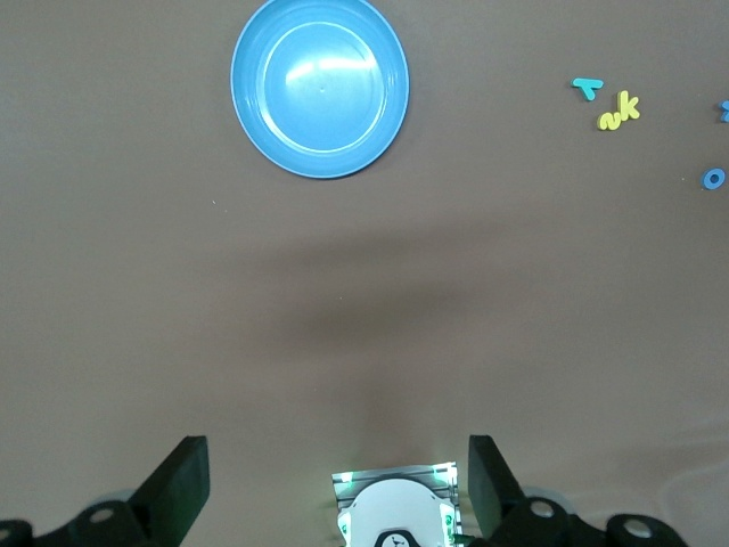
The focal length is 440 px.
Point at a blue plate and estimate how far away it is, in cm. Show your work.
Pixel: (320, 82)
Opposite edges: (231, 88), (408, 88)
Size in the image = 408 - 231 = 177 px
True size ~ 19.6 cm
Depth = focal length * true size / size in the image = 440 * 19.6 / 177 = 48.7 cm
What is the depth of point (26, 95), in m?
0.507
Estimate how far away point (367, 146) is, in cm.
51.6
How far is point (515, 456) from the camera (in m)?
0.673
